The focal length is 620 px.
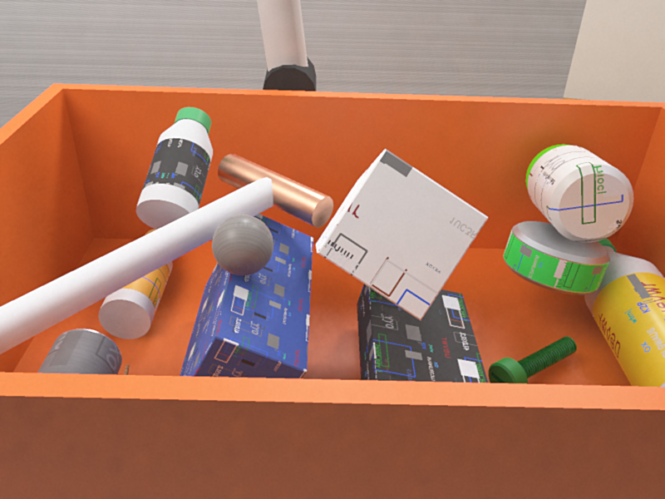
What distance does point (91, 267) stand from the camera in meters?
0.406

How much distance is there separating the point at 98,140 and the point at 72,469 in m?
0.402

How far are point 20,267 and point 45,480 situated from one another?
26.7 cm

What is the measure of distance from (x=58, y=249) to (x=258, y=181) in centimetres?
21.9

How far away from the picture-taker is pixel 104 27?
0.984 m

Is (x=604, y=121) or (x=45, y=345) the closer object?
(x=45, y=345)

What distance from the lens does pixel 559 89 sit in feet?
3.508

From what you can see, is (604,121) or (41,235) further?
(604,121)

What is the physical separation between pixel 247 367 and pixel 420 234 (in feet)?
0.485

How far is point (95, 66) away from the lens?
3.338 ft

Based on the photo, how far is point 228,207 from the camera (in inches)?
18.82

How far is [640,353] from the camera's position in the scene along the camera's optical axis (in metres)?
0.473

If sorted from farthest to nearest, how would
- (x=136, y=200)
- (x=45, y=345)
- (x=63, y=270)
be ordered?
(x=136, y=200) → (x=63, y=270) → (x=45, y=345)

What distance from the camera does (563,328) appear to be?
57.1 cm

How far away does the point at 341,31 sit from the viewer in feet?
3.285

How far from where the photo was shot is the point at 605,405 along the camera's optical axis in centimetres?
26.8

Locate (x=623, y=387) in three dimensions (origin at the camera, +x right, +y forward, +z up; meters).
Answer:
(0.131, 0.277, -0.062)

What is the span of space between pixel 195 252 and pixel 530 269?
0.342m

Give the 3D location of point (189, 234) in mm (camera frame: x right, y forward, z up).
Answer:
(-105, 452, 11)

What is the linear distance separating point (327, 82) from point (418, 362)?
696mm

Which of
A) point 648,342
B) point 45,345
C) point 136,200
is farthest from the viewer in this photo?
point 136,200

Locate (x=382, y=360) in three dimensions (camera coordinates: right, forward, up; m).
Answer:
(0.037, 0.452, -0.081)

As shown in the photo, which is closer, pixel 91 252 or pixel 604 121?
pixel 604 121
